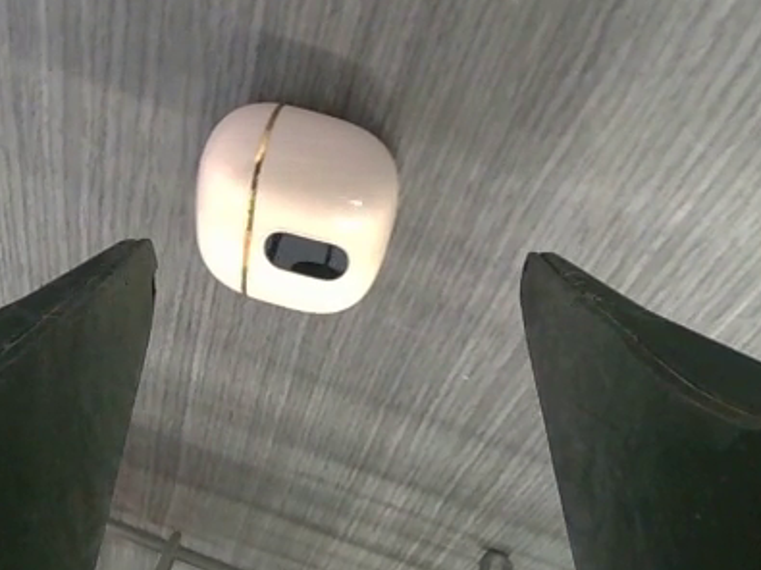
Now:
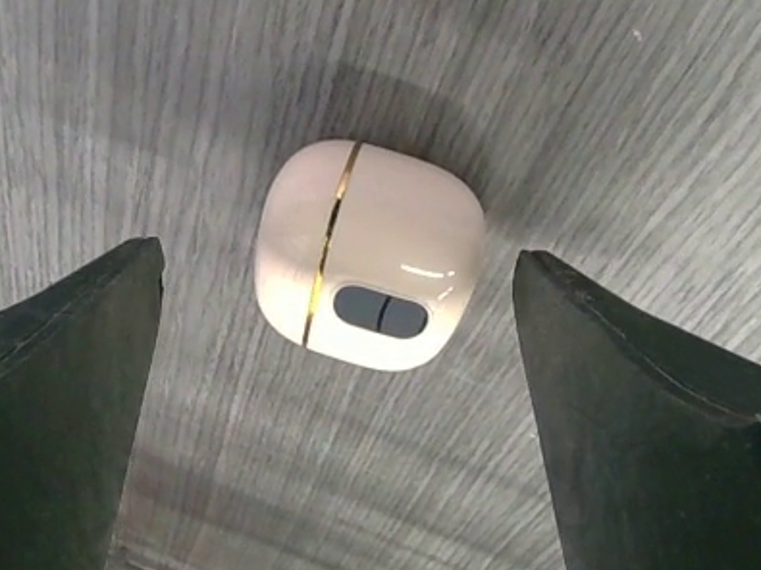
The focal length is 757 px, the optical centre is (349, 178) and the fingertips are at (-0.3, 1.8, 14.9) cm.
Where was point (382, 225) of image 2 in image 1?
[305, 178]
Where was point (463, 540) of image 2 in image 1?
[414, 485]
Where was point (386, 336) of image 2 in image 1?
[314, 279]
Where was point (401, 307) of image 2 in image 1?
[325, 250]
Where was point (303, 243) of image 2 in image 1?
[234, 196]
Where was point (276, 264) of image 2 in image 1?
[212, 216]
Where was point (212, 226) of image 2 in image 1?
[162, 190]
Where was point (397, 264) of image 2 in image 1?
[320, 212]
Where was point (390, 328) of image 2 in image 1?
[317, 271]
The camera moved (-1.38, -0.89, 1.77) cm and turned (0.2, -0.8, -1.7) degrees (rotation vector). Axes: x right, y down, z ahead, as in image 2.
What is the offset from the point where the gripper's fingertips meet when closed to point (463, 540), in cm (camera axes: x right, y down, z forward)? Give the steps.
In image 1: (414, 485)
Lens distortion: small
Corrected for the turn = (414, 485) rotated by (-0.2, 0.8, 1.7) degrees = (416, 490)
Shift in y = 490 − 540 = -50 px
Pixels from centre = 490 − 178 = 312 px
Depth = (focal length × move down − pixels from centre × move ahead) ÷ shift = (757 × (-0.89) − 312 × 1.77) ÷ (-50) = (-673.73 − 552.24) ÷ (-50) = -1225.97 ÷ (-50) = 24.5 cm
Right of the camera = (x − centre x) × depth ÷ focal length = (463 − 349) × 24.5 ÷ 757 = 3.7 cm
Down from the camera = (y − centre y) × depth ÷ focal length = (540 − 178) × 24.5 ÷ 757 = 11.7 cm
From the fingertips = (right, down, depth) − fingertips = (3.7, 11.7, 24.5) − (-0.3, 1.8, 14.9) = (4.0, 9.9, 9.6) cm
Is that point where the fingertips would close? no
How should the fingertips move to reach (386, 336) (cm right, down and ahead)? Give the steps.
In image 1: (314, 279)
Lens distortion: small
Corrected for the turn = (314, 279) rotated by (-0.2, 0.8, 1.7) degrees = (322, 281)
Shift in x = 322 − 386 = -64 px
Pixels from centre = 322 − 349 = -27 px
Depth = (focal length × move right − pixels from centre × move ahead) ÷ shift = (757 × (-1.38) − (-27) × 1.77) ÷ (-64) = (-1044.66 − (-47.79)) ÷ (-64) = -996.87 ÷ (-64) = 15.6 cm
Right of the camera = (x − centre x) × depth ÷ focal length = (386 − 349) × 15.6 ÷ 757 = 0.8 cm
Down from the camera = (y − centre y) × depth ÷ focal length = (336 − 178) × 15.6 ÷ 757 = 3.3 cm
From the fingertips = (right, down, depth) − fingertips = (0.8, 3.3, 15.6) − (-0.3, 1.8, 14.9) = (1.1, 1.5, 0.7) cm
Is that point where the fingertips would close? maybe
